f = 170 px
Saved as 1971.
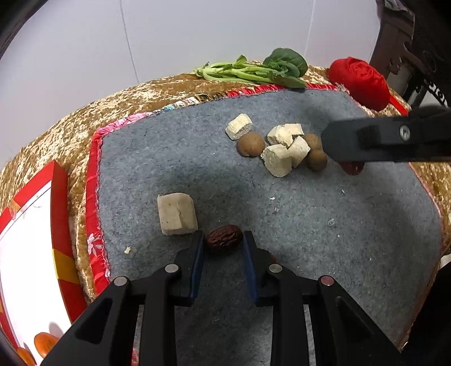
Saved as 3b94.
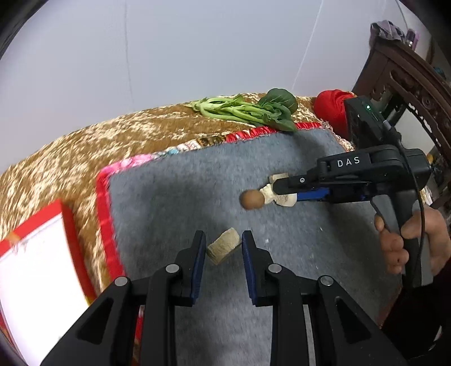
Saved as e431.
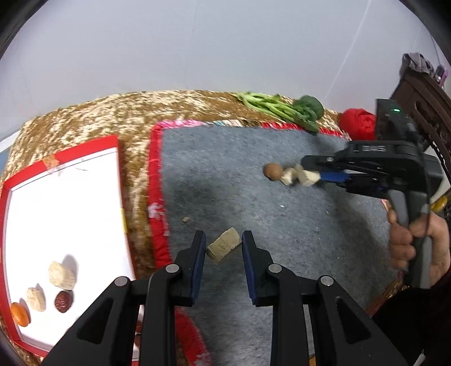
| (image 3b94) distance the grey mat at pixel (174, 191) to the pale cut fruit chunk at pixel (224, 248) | 9.5 centimetres |
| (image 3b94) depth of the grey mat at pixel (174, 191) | 18.3 centimetres |
